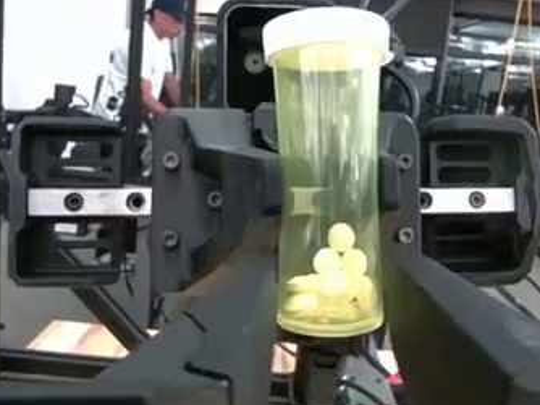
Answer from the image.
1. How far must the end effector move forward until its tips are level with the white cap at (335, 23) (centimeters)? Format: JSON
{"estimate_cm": 0.9}
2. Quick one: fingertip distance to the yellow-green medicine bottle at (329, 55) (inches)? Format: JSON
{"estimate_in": 1.7}
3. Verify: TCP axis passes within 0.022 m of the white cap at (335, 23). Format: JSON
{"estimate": false}
